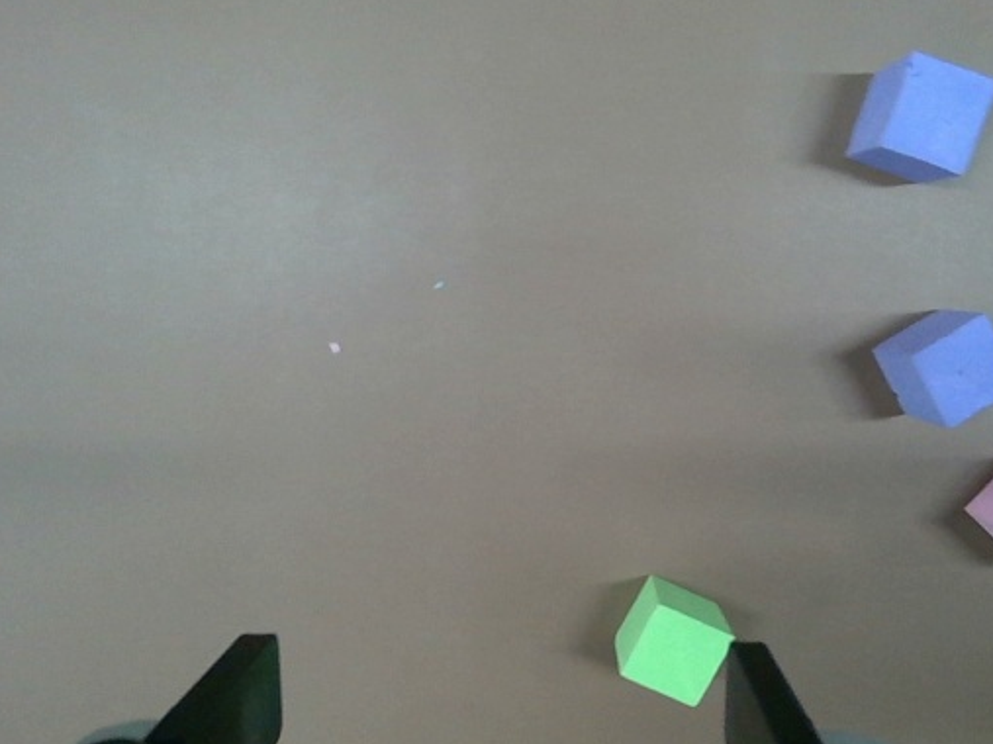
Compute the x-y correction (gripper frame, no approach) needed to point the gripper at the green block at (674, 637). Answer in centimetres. Right: 9.6 cm; down: 14.3 cm.
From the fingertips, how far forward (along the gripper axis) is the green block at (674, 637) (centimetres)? 36.1 cm.
